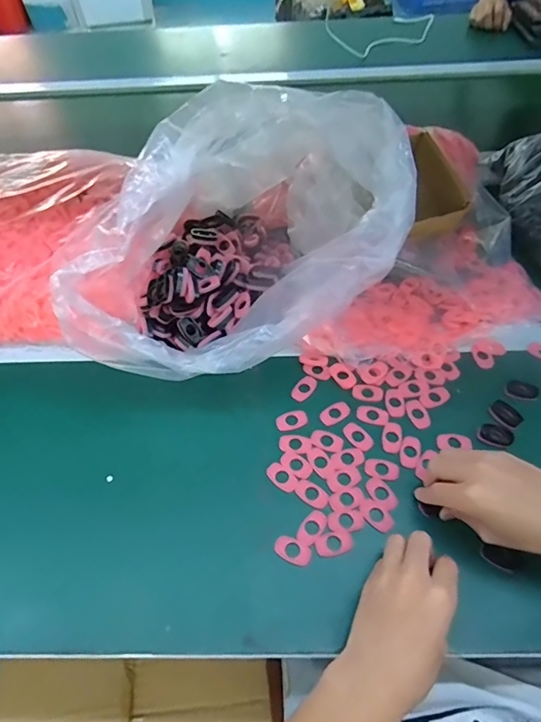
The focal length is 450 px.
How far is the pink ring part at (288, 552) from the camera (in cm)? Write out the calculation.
Opposite edges: (275, 543), (311, 558)
True size ≈ 3.5 cm
Size in pixels = √((311 − 275)² + (558 − 543)²) = 39 px
Depth = focal length × true size ÷ size in pixels = 450 × 3.5 ÷ 39 = 40.4 cm
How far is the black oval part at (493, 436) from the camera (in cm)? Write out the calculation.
Opposite edges: (478, 430), (513, 441)
True size ≈ 3.7 cm
Size in pixels = √((513 − 478)² + (441 − 430)²) = 37 px
Depth = focal length × true size ÷ size in pixels = 450 × 3.7 ÷ 37 = 45.0 cm
